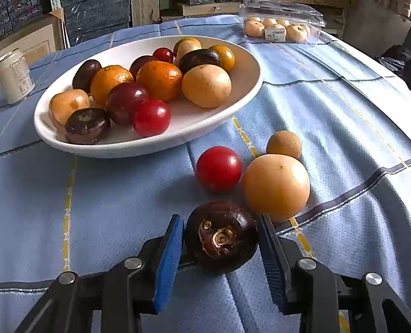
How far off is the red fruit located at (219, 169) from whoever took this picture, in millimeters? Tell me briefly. Somewhere near 145 millimeters.
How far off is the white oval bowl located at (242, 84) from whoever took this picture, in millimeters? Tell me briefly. Somewhere near 223 millimeters.
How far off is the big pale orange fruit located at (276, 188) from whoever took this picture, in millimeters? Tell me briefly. Somewhere near 130 millimeters.
